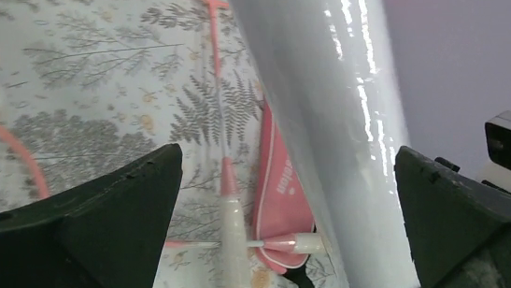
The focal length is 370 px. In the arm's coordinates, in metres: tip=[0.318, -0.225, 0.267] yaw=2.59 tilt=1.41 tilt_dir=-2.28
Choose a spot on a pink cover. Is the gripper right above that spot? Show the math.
Pink cover: at (281, 211)
Spot straight below the gripper: (68, 223)
Offset right in the image ≈ 0.238 m
Offset up in the image ≈ 0.046 m
Image right, in the arm's axes = (cos(yaw), sin(yaw)) = (cos(2.59), sin(2.59)) = (-0.852, 0.524)
Image up, in the arm's axes = (-sin(yaw), cos(yaw)) = (-0.524, -0.852)
Move = offset right · image right + offset up · image up = 0.238 · (-0.852, 0.524) + 0.046 · (-0.524, -0.852) = (-0.227, 0.086) m
Goal = tip + move = (0.318, -0.225) + (-0.227, 0.086) = (0.091, -0.139) m
Distance to move = √((-0.227)² + 0.086²) = 0.243 m
Lined up (within 0.02 m)? 0.243 ≥ 0.02, so no
